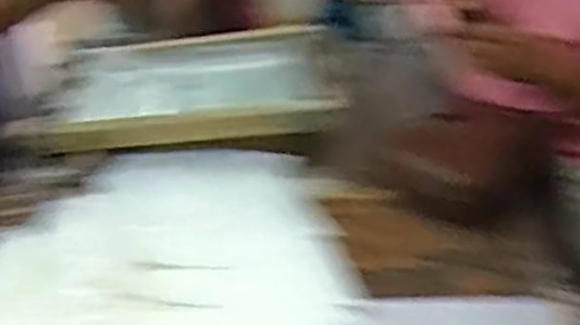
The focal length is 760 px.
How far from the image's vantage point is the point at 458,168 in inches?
41.06

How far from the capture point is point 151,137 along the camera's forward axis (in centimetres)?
118.6

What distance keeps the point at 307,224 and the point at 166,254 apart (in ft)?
0.672

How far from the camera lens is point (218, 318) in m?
0.792

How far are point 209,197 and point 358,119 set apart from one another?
13.64 inches

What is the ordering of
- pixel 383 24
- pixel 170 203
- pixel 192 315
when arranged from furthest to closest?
pixel 383 24
pixel 170 203
pixel 192 315

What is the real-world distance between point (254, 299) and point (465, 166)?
0.378 m

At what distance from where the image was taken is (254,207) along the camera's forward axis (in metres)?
1.001

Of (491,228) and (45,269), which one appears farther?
(491,228)

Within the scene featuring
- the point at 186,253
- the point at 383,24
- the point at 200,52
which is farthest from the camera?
the point at 383,24

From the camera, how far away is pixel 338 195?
3.370 feet

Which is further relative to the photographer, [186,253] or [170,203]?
[170,203]

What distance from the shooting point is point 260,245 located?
93.1 cm

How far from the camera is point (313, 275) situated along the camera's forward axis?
894 mm

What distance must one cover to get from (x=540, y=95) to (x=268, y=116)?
467mm

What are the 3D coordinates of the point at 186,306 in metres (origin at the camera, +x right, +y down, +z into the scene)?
(-0.109, 0.153, 0.796)

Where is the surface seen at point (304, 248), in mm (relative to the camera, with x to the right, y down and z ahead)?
(17, 107, 938)

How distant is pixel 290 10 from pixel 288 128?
2.226ft

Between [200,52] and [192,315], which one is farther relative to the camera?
[200,52]

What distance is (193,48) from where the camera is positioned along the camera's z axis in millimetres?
1427

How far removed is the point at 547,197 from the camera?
3.685 ft

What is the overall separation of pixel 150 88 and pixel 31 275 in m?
0.673

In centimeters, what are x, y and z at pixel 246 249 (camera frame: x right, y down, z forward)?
(-5.3, 10.7, 92.1)
